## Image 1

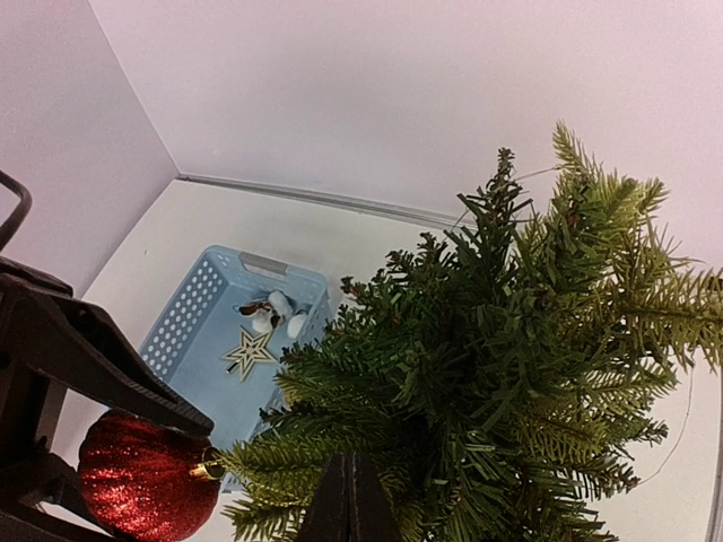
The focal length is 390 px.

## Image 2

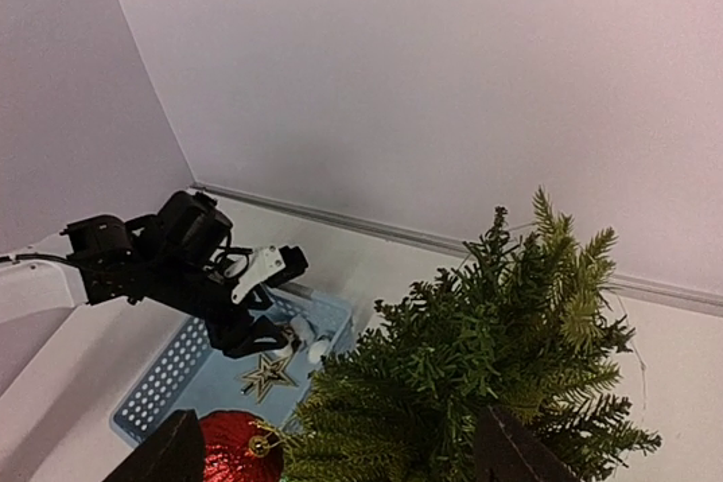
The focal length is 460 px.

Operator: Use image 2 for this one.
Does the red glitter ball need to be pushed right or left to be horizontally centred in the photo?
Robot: right
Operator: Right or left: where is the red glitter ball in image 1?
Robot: left
